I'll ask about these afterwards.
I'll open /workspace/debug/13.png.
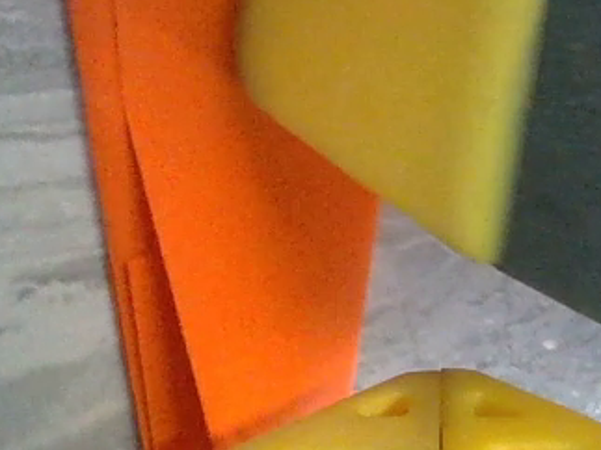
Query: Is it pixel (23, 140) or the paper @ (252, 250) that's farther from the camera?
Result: the paper @ (252, 250)
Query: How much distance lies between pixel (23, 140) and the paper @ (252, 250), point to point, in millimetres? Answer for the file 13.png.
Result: 32 millimetres
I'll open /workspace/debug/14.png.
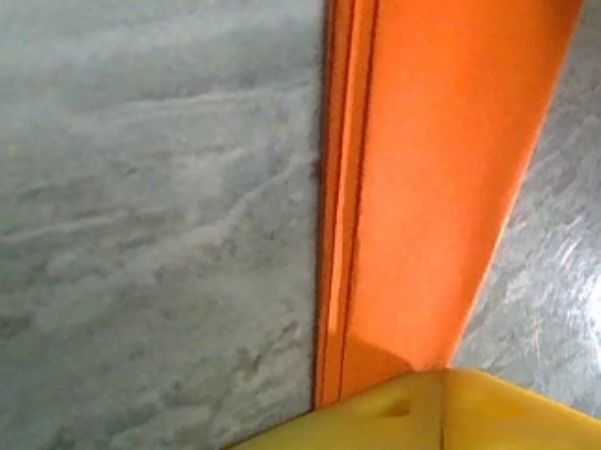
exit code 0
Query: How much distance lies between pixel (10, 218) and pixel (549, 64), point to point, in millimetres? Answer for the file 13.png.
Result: 58 millimetres
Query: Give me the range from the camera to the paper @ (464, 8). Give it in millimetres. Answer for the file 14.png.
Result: 75 millimetres
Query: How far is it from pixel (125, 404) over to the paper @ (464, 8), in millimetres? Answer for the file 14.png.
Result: 50 millimetres
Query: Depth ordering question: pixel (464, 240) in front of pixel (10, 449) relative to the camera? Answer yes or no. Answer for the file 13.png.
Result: yes
